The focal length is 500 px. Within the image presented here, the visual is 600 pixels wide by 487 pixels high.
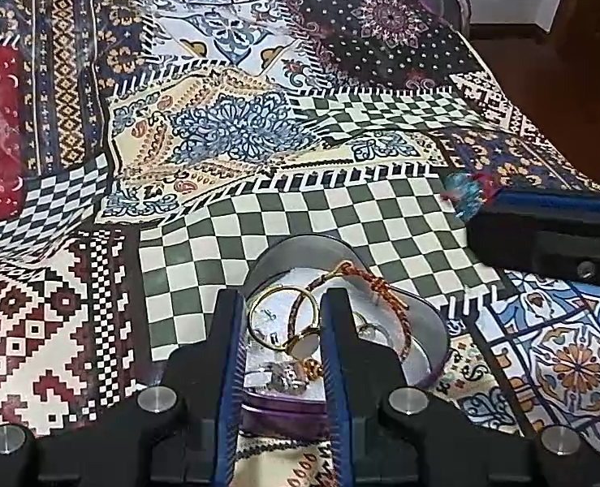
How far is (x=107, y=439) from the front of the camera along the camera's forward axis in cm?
7.2

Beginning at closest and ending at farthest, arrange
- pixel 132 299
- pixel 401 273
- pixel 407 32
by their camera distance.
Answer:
pixel 132 299 → pixel 401 273 → pixel 407 32

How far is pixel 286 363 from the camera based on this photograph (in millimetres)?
212

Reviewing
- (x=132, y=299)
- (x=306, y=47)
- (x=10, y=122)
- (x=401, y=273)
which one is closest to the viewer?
(x=132, y=299)

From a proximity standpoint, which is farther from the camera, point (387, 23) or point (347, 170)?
point (387, 23)

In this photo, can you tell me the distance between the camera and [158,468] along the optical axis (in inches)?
2.81

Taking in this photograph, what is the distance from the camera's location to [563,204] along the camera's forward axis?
125 mm

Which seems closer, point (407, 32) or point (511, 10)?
point (407, 32)

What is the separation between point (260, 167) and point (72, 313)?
153 mm

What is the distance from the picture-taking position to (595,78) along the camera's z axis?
67.47 inches

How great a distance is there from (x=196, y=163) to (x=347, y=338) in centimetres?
27.6

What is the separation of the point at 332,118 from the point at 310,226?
14.2 centimetres

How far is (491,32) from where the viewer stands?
1877mm

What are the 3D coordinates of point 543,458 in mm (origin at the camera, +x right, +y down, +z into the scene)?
(39, 36, 68)

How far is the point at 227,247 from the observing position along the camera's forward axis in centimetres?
26.8

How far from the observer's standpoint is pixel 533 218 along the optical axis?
0.396 feet

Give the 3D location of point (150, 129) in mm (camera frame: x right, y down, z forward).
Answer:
(-134, -101, 425)

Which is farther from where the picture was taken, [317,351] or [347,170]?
[347,170]

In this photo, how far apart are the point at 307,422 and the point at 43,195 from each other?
1.094 feet

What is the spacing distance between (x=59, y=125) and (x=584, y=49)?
6.711 ft

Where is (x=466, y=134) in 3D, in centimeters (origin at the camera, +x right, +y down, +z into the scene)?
(13.8, -8.7, 38.8)

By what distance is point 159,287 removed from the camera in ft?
0.815

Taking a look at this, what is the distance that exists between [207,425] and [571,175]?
0.394m
